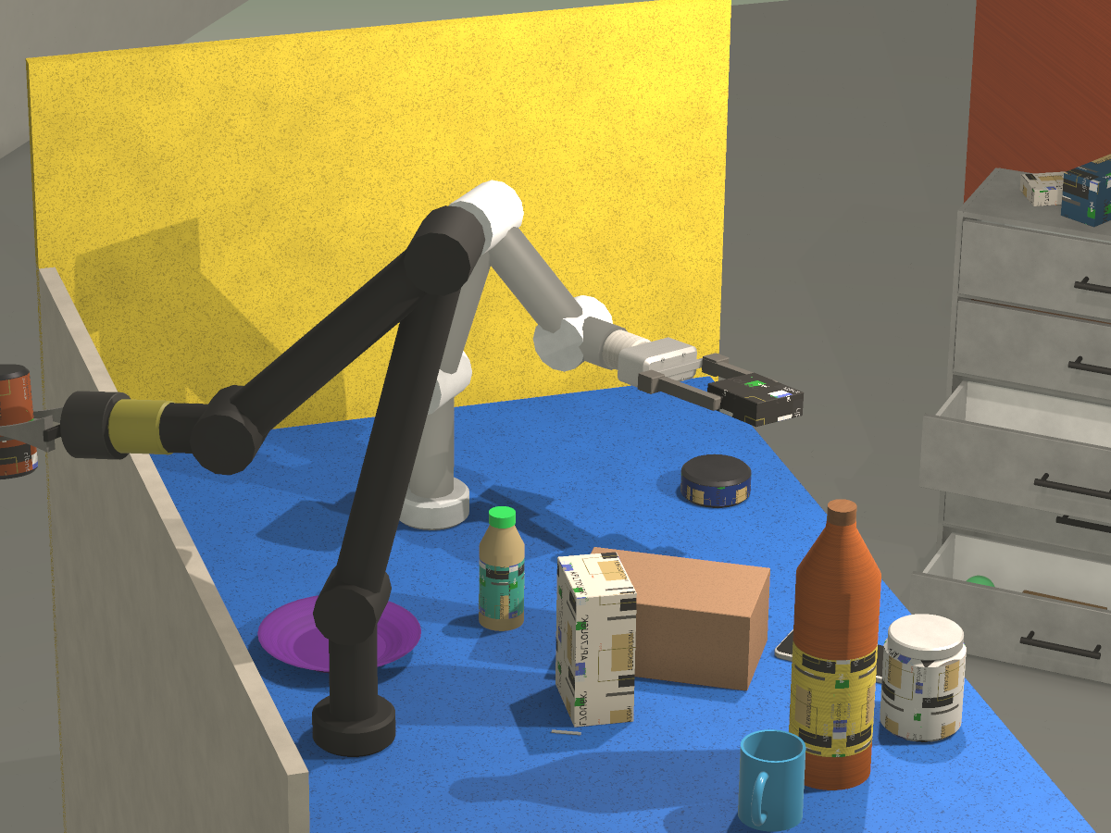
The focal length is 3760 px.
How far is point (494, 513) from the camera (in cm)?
420.5
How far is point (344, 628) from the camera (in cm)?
392.5
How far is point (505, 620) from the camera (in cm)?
423.8
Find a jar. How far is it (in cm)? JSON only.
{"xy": [923, 677], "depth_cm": 399.0}
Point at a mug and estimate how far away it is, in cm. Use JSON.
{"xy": [771, 780], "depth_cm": 383.5}
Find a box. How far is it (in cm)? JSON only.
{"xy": [595, 639], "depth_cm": 400.7}
